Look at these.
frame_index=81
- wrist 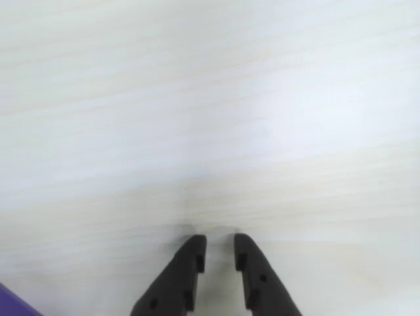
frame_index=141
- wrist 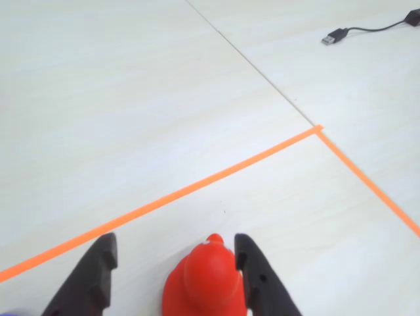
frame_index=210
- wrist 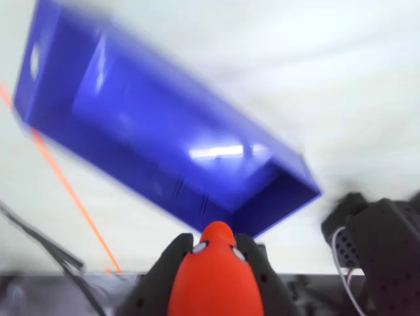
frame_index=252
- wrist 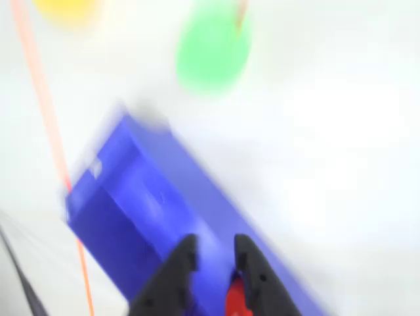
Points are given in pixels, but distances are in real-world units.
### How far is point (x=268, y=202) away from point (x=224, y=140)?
2.8 inches.

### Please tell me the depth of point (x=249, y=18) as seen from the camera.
7.8 inches.

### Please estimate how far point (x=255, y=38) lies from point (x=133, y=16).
5.3 inches.

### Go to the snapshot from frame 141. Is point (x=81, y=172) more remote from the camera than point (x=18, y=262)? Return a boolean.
True

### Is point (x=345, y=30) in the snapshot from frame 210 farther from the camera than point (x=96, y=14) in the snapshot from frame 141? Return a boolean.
False

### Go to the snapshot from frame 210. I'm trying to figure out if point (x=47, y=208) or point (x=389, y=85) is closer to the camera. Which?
Point (x=389, y=85).

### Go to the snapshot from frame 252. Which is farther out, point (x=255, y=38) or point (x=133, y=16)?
Point (x=133, y=16).

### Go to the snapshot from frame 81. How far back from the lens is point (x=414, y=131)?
4.5 inches.

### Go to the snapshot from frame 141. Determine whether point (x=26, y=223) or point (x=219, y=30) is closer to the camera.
Point (x=26, y=223).

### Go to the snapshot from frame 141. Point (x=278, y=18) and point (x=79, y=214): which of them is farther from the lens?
Point (x=278, y=18).

